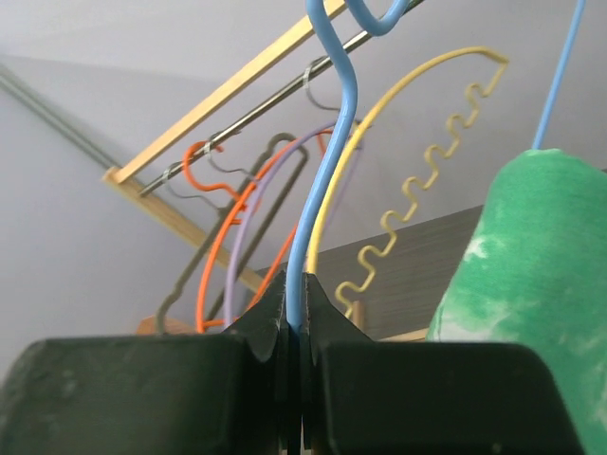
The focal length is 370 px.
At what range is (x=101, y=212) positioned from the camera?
94.8 cm

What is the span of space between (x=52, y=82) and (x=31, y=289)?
470 mm

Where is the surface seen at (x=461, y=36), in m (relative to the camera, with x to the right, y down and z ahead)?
(0.251, -0.306, 0.590)

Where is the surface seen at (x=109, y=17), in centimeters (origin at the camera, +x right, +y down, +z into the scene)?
(-36.6, -39.3, 68.9)

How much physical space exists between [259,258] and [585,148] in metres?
0.90

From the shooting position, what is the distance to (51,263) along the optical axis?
32.64 inches

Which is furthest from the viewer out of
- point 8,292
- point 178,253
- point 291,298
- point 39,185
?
point 178,253

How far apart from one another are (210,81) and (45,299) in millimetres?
589

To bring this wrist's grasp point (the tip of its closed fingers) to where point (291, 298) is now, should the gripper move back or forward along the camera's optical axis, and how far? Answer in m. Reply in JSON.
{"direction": "back", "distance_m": 0.049}

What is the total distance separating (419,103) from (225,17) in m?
0.38

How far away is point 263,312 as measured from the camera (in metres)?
0.09

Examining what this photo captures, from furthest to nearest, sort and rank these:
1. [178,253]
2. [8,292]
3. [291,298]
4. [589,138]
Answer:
[178,253]
[8,292]
[589,138]
[291,298]

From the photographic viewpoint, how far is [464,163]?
0.77 metres

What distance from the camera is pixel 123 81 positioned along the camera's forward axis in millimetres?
794

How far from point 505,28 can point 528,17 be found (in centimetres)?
3.1

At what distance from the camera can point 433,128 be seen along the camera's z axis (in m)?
0.72

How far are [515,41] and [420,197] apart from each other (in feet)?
1.23

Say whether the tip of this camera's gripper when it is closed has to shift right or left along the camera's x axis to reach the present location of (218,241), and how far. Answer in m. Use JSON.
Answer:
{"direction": "left", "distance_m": 0.108}

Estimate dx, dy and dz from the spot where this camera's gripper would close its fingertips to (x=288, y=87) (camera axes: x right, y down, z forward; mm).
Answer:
(-13, -151, 204)

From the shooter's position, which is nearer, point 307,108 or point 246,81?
point 246,81

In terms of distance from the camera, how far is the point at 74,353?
33 mm

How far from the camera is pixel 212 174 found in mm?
973

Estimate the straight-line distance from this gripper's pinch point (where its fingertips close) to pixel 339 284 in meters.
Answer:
0.84

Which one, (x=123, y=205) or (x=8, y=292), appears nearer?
(x=8, y=292)

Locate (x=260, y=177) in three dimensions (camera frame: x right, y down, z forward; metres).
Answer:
(-0.055, -0.061, 0.461)

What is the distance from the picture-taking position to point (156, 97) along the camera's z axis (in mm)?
808

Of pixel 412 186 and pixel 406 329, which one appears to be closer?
pixel 406 329
